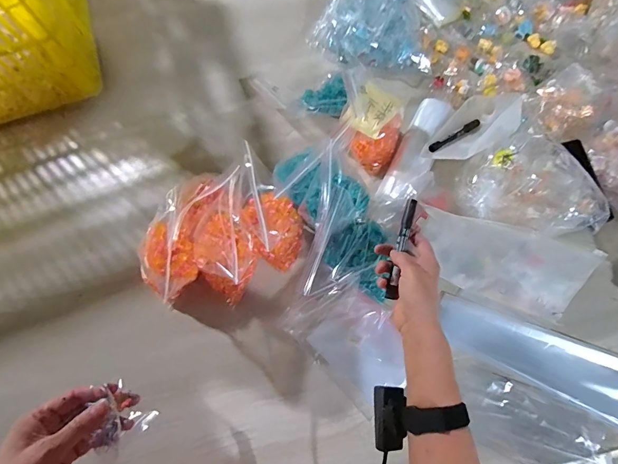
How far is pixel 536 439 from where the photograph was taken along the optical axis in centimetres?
47.9

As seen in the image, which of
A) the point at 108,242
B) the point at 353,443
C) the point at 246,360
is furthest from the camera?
the point at 108,242

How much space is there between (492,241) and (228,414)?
479mm

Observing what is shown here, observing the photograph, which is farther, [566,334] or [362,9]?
[362,9]

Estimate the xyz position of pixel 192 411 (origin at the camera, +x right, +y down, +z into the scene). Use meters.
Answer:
(-0.177, 0.279, 0.553)

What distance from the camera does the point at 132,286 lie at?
639 mm

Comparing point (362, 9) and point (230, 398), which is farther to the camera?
point (362, 9)

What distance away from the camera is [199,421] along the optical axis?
54.7cm

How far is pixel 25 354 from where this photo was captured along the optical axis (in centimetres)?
60.6

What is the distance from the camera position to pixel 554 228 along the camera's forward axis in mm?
509

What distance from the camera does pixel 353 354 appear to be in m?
0.55

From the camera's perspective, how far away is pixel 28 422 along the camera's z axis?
34.8 cm

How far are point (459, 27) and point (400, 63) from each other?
0.16 metres

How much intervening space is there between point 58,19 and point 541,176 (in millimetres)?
885

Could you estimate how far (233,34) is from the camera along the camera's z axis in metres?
0.84

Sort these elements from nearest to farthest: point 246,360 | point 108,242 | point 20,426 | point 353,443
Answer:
1. point 20,426
2. point 353,443
3. point 246,360
4. point 108,242

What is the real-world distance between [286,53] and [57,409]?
0.74 meters

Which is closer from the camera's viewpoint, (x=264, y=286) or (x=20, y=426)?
(x=20, y=426)

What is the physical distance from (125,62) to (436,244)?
721 millimetres

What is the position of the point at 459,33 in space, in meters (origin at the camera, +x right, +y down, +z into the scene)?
(0.312, -0.403, 0.749)

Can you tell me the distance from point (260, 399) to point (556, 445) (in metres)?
0.45

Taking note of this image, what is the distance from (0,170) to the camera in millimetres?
740

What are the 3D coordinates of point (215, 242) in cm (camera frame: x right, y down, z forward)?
(-13.9, 1.9, 56.6)
